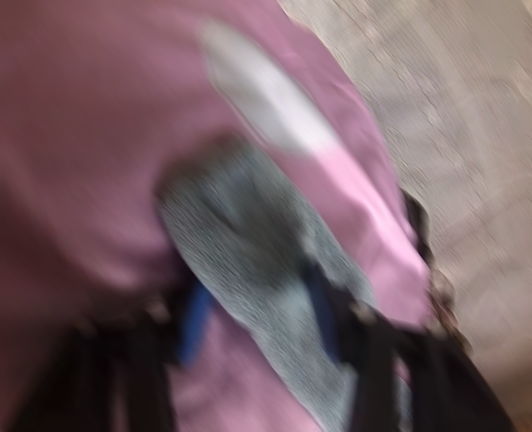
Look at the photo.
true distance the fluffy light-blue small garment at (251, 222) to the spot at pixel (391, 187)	13 in
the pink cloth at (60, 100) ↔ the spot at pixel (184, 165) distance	3 in
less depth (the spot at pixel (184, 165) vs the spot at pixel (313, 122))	the spot at pixel (184, 165)
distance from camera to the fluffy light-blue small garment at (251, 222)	5 in
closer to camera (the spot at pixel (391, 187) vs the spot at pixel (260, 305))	the spot at pixel (260, 305)
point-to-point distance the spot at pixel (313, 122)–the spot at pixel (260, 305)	7 in
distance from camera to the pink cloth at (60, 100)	3 in
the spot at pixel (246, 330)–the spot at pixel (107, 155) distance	4 in
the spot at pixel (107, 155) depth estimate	3 in
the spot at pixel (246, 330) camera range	5 in
